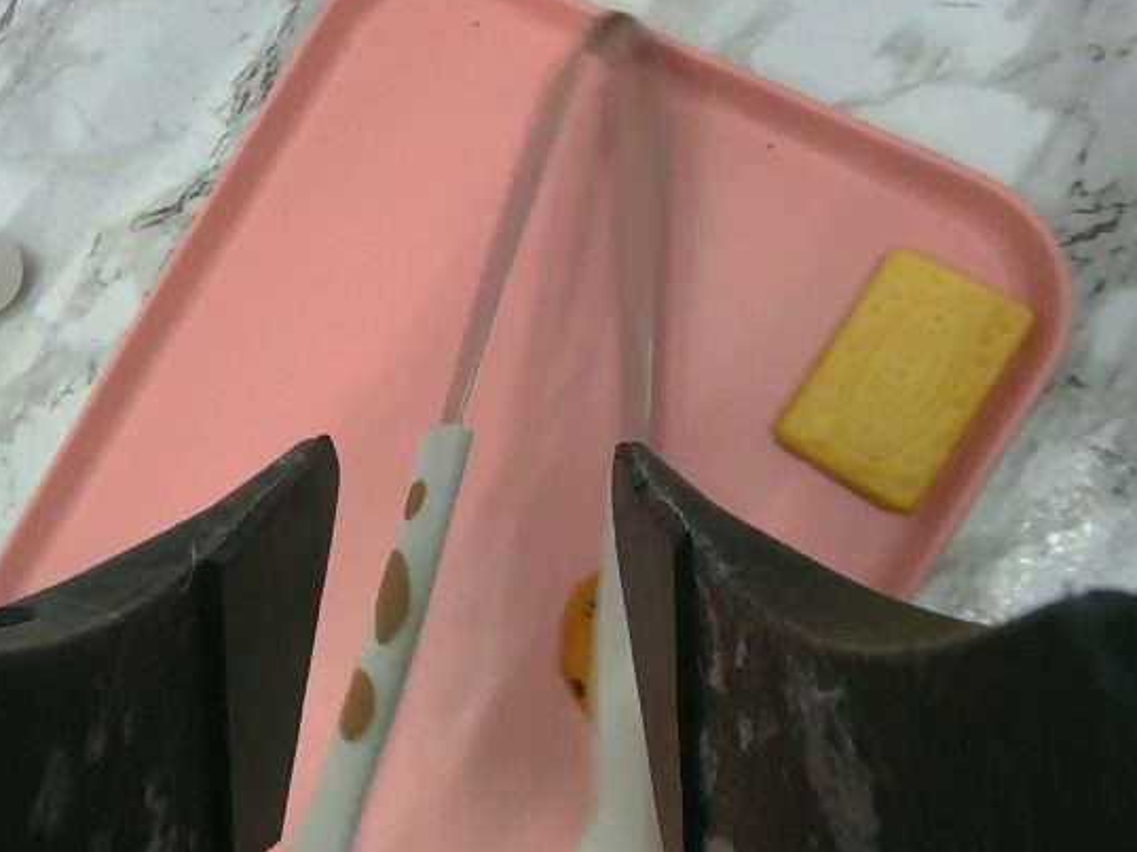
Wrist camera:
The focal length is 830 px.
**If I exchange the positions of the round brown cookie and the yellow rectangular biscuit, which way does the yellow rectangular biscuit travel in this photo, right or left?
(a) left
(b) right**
(a)

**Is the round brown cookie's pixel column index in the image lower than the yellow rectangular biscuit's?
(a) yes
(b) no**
(a)

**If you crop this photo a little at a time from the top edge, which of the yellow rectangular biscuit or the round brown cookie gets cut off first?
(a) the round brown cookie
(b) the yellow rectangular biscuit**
(b)

